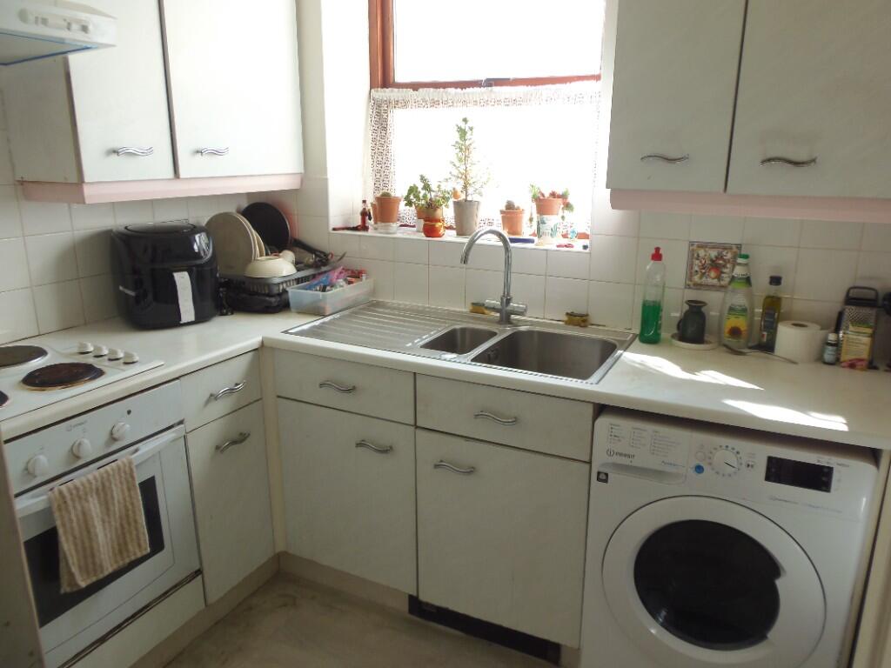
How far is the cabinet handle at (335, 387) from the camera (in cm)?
182.6
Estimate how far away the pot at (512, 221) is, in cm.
234.8
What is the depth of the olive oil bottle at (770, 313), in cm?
182.9
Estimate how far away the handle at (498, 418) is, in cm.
162.9
